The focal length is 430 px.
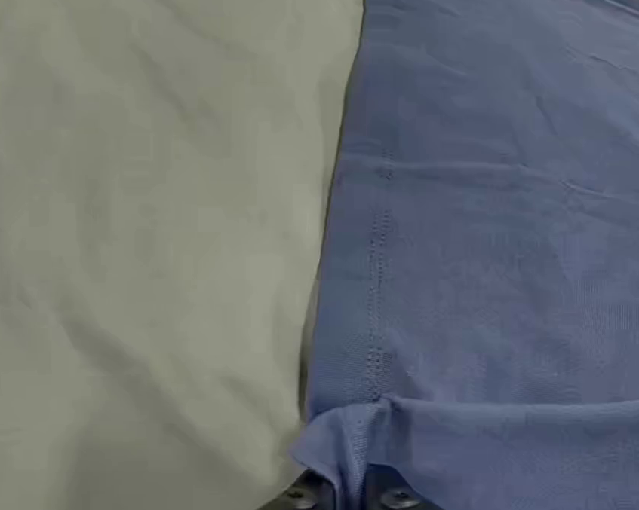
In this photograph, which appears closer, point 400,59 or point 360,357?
point 360,357

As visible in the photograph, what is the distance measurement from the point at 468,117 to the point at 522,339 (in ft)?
0.374

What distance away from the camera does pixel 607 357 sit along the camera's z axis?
136mm

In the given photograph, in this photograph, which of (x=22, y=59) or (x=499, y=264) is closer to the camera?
(x=499, y=264)

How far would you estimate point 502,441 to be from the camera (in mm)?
123

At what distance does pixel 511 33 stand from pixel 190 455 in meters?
0.287

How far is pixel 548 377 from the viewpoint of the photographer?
133mm

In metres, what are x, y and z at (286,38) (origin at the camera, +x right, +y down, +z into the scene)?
(-0.019, -0.120, 0.218)

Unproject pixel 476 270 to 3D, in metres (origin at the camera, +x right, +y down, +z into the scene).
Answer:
(0.058, 0.006, 0.153)

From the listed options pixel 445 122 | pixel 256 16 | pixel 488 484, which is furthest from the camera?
pixel 256 16

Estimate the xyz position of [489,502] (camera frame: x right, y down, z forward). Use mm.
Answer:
(55, 80, 117)

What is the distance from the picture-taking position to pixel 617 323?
0.466 ft

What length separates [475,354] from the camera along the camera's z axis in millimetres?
137

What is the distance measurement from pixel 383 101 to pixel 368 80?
16 millimetres

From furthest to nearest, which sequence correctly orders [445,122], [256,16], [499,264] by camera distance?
[256,16] → [445,122] → [499,264]

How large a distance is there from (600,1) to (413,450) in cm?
39.5

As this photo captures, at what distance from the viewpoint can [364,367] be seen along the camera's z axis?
13.3 centimetres

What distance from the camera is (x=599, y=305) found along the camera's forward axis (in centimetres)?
14.5

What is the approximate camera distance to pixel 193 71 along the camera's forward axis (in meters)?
0.203

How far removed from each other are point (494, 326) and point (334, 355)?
5.8cm

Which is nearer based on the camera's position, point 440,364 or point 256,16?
point 440,364

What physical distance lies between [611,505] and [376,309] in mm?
116

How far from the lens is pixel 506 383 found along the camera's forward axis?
13.3 centimetres
